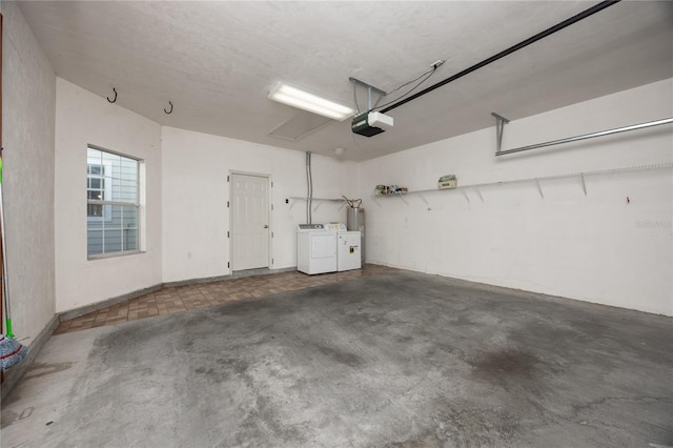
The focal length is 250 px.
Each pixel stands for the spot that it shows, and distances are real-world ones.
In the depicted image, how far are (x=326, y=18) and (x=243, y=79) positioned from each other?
1.32 metres

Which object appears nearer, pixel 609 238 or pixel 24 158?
pixel 24 158

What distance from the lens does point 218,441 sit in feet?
4.24

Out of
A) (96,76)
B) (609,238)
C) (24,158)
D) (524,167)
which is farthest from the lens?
(524,167)

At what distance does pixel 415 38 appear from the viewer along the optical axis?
226 centimetres

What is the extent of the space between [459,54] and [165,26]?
8.79 ft

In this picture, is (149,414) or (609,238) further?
(609,238)

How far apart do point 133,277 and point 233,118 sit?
285cm

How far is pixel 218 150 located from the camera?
486 cm

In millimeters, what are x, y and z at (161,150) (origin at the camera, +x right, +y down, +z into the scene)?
(-3000, -1252, 4305)

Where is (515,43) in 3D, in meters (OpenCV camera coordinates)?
(1.68, -1.69, 2.36)

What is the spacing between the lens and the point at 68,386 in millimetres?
1744

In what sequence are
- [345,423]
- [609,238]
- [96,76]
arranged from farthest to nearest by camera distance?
[609,238] > [96,76] > [345,423]

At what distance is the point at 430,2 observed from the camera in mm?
1886

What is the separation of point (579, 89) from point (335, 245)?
179 inches

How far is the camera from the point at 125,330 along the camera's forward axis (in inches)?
103

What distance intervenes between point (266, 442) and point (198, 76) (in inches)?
134

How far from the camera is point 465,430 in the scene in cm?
137

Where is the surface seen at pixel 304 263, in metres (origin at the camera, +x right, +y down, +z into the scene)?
(-0.71, 0.87, 5.54)

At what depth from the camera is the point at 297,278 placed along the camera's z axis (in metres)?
5.12

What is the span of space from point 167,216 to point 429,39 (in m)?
4.57

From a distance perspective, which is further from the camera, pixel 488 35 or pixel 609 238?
pixel 609 238

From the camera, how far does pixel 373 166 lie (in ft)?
22.0
